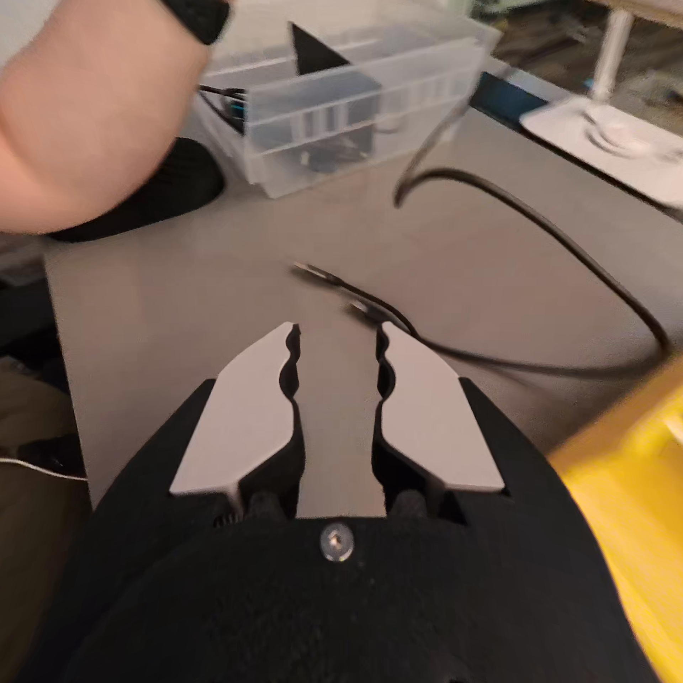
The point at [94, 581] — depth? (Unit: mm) The camera is 49mm from the point at [94, 581].
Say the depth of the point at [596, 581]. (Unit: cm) Close to 4.9cm.
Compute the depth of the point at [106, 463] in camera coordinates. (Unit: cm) 18.2cm.
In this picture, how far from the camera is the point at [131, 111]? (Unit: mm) Roughly 206mm from the viewpoint.
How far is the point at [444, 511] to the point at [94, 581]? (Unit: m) I get 0.067m.
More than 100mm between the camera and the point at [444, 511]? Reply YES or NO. NO.
